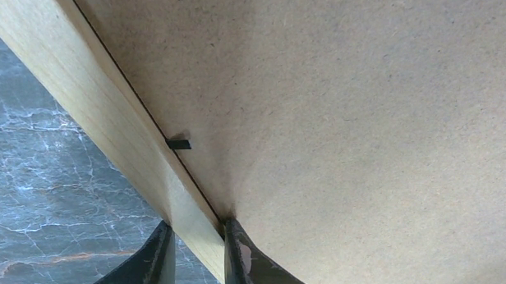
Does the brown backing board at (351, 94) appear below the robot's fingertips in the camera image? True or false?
false
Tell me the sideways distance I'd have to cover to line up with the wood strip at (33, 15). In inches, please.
1.4 in left
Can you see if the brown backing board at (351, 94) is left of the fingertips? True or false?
false
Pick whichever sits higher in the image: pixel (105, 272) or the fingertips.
the fingertips
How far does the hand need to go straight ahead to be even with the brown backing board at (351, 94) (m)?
0.007 m
